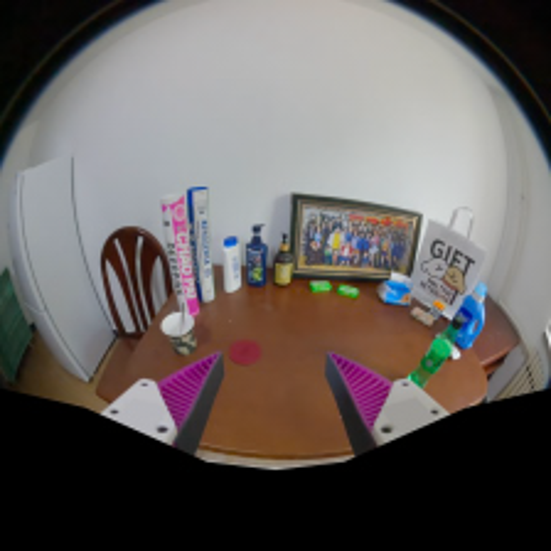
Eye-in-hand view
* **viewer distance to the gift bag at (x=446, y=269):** 66.8 centimeters
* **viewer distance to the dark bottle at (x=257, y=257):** 78.5 centimeters
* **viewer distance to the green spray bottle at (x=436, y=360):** 35.8 centimeters
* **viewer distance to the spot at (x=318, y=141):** 73.0 centimeters
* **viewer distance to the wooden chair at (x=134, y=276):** 87.1 centimeters
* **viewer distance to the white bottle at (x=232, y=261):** 76.1 centimeters
